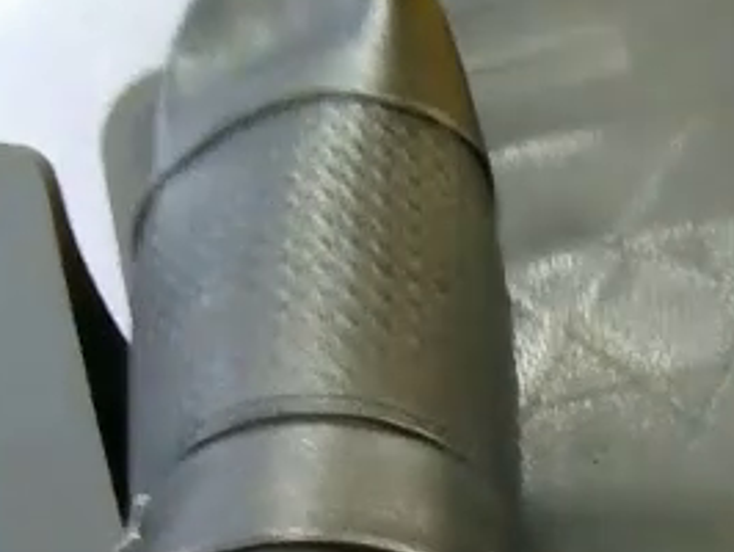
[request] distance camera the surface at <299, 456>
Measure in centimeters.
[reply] 14.2
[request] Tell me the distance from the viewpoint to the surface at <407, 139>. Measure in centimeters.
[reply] 17.7
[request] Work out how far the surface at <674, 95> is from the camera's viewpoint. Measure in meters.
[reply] 0.237
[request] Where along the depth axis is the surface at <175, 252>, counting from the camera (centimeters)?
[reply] 17.9
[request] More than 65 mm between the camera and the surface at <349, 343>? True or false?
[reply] true
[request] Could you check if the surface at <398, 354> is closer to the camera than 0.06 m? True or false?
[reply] false
